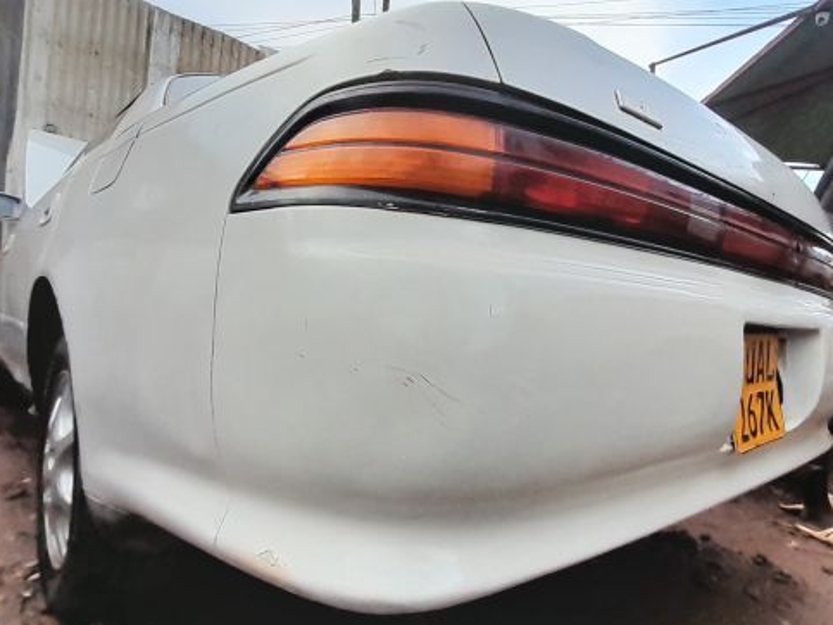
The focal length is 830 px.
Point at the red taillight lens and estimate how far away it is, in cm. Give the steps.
Location: (532, 187)
Edge pixels: (299, 135), (832, 259)
Span in the image = √((832 - 299)² + (259 - 135)²) = 547 px
True span ≈ 89.1 cm
Distance = focal length · true span / span in the image = 830 · 89.1 / 547 = 135.2 cm
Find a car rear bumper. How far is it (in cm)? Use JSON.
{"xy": [482, 399], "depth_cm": 124.1}
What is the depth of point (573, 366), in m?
1.328
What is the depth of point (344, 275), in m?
1.237
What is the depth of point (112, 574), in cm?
184.8
